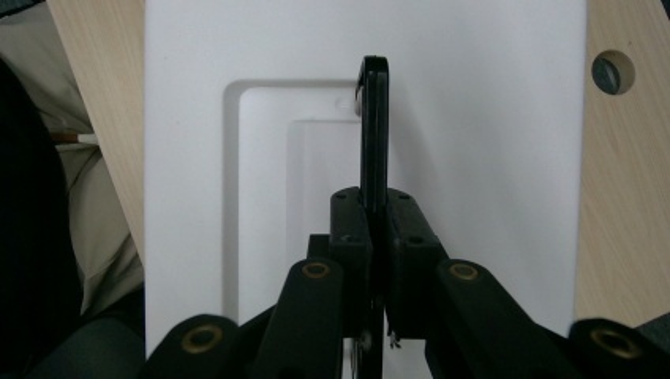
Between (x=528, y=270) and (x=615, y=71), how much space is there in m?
0.324

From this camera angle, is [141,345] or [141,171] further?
[141,171]

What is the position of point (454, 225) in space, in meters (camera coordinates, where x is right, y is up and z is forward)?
(0.060, -0.018, 0.171)

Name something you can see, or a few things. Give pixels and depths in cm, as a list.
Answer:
- lid [474,142]: 16.9 cm
- thin black handle [375,135]: 9.2 cm

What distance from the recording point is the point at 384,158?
0.093 meters

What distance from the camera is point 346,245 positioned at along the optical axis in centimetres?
7.8

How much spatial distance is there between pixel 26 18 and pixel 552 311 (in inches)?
22.93

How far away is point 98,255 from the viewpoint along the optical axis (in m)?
0.387

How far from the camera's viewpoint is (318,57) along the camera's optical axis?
0.563ft

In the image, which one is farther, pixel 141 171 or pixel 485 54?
pixel 141 171

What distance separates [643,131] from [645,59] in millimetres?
78

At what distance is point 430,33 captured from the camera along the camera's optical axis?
0.166 meters

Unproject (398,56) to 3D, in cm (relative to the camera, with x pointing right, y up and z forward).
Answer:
(3.2, 6.5, 16.8)

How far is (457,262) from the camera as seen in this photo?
0.250ft

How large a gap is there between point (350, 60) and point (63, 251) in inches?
15.53

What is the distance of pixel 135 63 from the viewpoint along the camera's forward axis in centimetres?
32.6

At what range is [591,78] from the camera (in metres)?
0.360

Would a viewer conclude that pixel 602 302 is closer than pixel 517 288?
No
